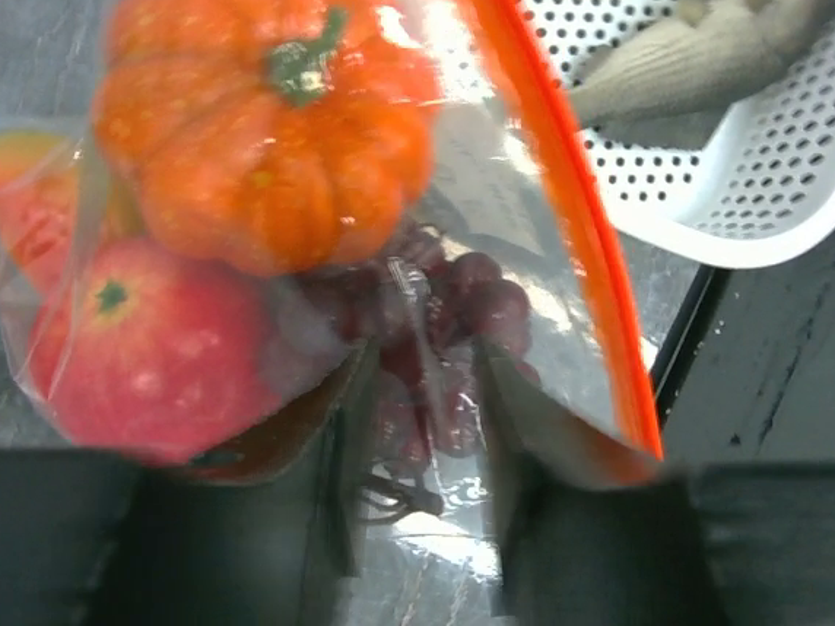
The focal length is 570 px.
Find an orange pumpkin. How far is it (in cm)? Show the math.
Location: (264, 116)
Edge pixels: (108, 72), (430, 138)
Apparent size = sqrt((430 - 108)**2 + (138 - 72)**2) = 329 px
Actual size ~ 7.5 cm
Distance = focal length * actual size / apparent size = 570 * 7.5 / 329 = 13.0 cm
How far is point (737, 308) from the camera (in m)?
0.347
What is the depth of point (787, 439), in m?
0.343
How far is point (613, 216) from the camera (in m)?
0.243
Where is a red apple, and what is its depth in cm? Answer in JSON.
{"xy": [145, 356], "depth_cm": 15.8}
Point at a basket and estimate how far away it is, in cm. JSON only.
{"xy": [751, 202], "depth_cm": 31.0}
